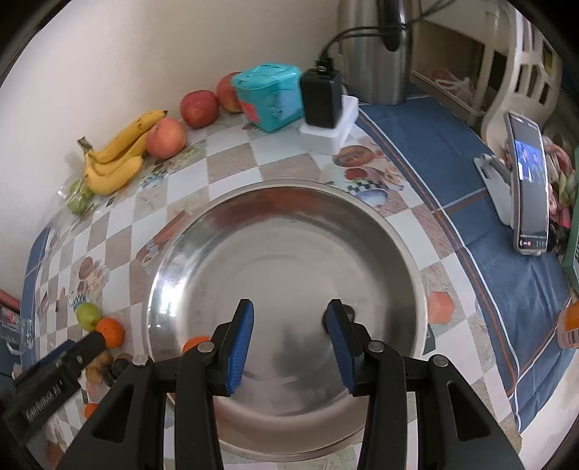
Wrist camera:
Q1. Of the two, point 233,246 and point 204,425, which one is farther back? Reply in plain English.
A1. Depth comparison of point 233,246 and point 204,425: the farther is point 233,246.

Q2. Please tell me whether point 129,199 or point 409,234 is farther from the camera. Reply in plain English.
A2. Checking point 129,199 against point 409,234, the farther from the camera turns out to be point 129,199.

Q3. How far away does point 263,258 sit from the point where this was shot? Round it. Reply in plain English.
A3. Along the camera's viewing axis, point 263,258 is 0.21 m out.

